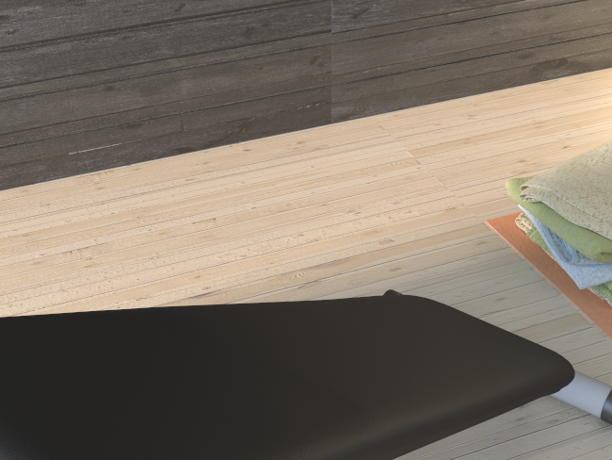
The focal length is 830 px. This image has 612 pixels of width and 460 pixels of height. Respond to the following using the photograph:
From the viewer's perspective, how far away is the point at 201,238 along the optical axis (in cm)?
201

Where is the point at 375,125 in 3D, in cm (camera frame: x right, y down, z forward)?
(20, -31, 248)

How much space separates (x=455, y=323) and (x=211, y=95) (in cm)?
113

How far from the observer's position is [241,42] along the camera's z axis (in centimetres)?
225

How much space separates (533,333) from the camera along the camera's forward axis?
5.60 feet

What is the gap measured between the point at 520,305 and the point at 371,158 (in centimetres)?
70

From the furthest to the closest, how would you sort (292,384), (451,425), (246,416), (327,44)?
(327,44) → (451,425) → (292,384) → (246,416)

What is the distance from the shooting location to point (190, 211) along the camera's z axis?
2106 mm

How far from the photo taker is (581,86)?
268 centimetres

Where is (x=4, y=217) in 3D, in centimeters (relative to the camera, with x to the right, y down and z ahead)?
(-77, -3, 210)

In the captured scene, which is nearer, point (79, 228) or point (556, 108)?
point (79, 228)

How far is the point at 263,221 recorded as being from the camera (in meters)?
2.06

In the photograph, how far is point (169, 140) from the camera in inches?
91.3

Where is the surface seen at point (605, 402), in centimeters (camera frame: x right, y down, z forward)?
(52, 30, 147)

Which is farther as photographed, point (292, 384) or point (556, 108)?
point (556, 108)

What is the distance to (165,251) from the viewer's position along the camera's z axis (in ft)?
6.44

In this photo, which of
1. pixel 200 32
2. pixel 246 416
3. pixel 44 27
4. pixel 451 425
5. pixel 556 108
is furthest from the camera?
pixel 556 108

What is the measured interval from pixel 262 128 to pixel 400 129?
0.41 meters

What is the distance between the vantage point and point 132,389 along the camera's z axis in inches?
28.6

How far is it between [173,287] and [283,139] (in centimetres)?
73

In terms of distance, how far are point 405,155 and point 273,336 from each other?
139 centimetres

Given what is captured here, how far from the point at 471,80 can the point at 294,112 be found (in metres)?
0.59

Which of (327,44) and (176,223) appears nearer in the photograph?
(176,223)
